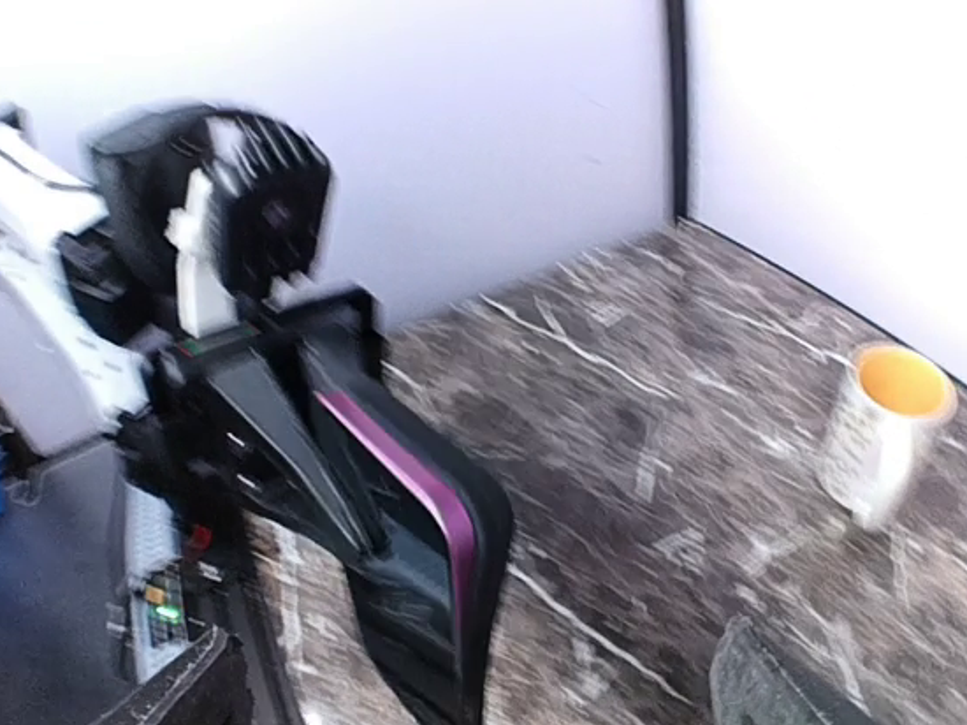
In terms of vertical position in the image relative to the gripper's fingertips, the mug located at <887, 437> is further up.
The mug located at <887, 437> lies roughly 0.402 meters from the fingertips.
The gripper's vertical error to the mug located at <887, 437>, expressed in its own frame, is 0.119 meters down.
